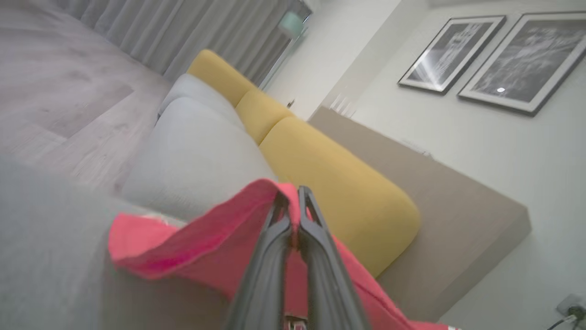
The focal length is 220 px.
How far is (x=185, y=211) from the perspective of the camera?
1.645ft

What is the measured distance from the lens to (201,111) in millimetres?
1173

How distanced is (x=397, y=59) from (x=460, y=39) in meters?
0.492

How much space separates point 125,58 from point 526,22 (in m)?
3.485

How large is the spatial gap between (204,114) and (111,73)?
131.3cm

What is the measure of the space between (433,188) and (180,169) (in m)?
0.942

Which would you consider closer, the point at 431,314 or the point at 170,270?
the point at 170,270

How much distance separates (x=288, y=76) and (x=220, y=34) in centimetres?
118.8

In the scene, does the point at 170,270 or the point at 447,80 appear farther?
the point at 447,80

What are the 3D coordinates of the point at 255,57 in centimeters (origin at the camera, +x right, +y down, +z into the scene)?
(-56.4, -175.2, 332.7)

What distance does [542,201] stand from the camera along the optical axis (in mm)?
885

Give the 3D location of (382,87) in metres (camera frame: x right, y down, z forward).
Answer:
(0.750, -0.738, 1.878)

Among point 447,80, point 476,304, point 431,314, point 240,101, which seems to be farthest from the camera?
point 240,101

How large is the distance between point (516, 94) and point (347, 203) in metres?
1.124

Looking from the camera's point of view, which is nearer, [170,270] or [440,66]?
[170,270]

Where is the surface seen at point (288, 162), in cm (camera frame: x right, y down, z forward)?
(-2.7, -7.2, 126.2)

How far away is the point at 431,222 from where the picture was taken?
86.9cm

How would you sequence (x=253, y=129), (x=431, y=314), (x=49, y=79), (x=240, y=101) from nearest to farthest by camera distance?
(x=431, y=314) → (x=49, y=79) → (x=253, y=129) → (x=240, y=101)

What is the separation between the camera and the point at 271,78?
3.258m

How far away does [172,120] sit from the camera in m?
0.896

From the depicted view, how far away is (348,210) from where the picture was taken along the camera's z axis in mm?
814

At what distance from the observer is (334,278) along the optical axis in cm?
6.2

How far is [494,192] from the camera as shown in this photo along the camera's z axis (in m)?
0.764
